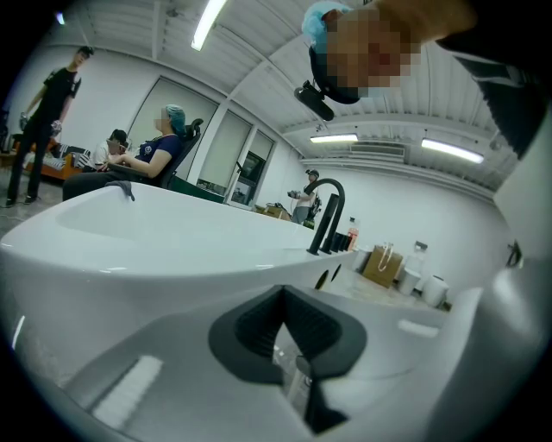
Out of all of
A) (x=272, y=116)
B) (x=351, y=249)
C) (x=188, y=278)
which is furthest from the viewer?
(x=272, y=116)

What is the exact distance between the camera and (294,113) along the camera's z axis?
7.959ft

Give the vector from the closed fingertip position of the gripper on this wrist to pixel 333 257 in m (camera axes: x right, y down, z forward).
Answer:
(0.180, 0.077, 0.316)

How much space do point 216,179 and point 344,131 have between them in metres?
3.164

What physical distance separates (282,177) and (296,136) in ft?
4.138

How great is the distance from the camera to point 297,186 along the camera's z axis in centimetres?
435.7

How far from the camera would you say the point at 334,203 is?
35.7 centimetres

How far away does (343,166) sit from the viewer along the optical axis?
3.400 meters

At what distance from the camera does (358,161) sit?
2.738m

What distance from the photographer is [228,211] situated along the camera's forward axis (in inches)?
31.28

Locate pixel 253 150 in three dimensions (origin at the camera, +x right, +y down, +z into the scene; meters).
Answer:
(-0.708, -1.875, 3.191)

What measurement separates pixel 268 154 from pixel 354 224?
3042 mm

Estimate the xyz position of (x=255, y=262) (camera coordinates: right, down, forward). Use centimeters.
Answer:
(-3.9, 7.0, 20.6)

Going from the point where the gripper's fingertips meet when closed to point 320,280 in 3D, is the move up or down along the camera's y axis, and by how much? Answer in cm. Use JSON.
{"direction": "down", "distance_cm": 15.2}

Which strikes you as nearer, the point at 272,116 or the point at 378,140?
the point at 378,140

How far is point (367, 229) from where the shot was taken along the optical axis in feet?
9.173

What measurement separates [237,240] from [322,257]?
0.641 meters

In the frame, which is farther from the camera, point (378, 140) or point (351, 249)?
point (378, 140)

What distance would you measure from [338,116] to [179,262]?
313.7 centimetres

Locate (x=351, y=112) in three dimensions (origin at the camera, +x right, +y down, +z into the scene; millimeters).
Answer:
(1333, -2006, 1809)

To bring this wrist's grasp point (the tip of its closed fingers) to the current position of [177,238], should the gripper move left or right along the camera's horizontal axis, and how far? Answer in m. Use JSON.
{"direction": "left", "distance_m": 0.550}

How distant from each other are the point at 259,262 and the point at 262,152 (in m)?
3.761

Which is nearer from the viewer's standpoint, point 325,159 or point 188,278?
point 188,278

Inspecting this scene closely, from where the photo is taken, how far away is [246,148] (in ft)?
9.602

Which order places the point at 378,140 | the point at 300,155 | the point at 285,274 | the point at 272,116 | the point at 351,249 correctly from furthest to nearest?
the point at 300,155, the point at 272,116, the point at 378,140, the point at 351,249, the point at 285,274

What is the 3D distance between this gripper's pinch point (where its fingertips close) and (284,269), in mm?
132

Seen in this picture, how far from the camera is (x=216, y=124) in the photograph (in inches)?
91.56
